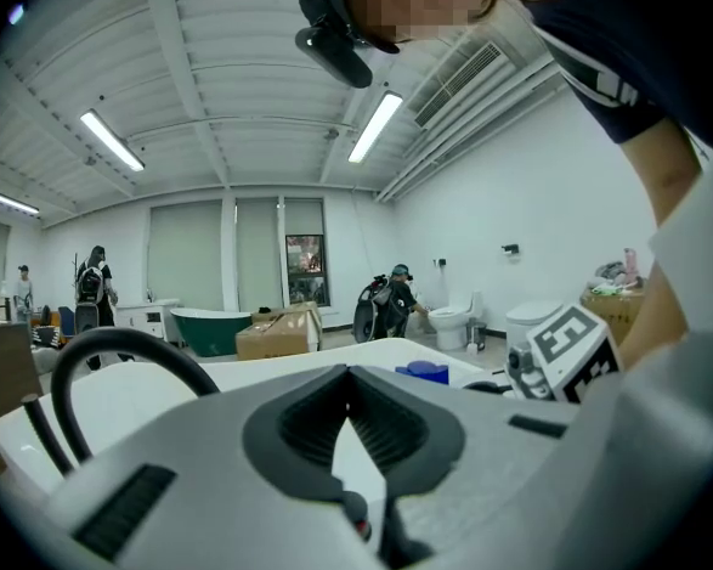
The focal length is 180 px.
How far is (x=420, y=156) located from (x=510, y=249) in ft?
5.71

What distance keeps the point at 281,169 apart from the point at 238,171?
0.76m

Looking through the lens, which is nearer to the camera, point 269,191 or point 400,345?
point 400,345

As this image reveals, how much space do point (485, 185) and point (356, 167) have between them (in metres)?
2.14

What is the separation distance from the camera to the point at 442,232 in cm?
275.3

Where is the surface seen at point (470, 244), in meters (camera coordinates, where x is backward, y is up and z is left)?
(-2.314, 0.548, -1.607)

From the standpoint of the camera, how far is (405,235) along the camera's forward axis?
3641mm

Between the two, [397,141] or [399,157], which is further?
[399,157]

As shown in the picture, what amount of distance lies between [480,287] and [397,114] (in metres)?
2.54

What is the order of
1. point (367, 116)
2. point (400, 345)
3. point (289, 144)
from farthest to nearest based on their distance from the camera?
point (289, 144) > point (367, 116) > point (400, 345)

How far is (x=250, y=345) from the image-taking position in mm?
1561

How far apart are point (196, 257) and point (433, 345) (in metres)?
4.01

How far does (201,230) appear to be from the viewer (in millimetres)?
2588

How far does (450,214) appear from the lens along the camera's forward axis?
255.1 centimetres

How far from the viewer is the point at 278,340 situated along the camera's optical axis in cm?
157.2

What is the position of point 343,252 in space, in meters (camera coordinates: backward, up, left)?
(-3.456, 0.629, 0.255)

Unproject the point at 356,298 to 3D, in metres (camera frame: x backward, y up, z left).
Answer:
(-3.529, -0.260, 0.000)

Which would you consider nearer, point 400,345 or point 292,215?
point 400,345

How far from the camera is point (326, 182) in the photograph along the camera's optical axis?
3094 mm

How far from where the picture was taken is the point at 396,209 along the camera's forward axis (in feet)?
12.43

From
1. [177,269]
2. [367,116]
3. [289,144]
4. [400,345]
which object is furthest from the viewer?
[177,269]

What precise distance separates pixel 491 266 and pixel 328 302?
271.6cm

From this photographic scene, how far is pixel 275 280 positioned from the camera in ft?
10.19
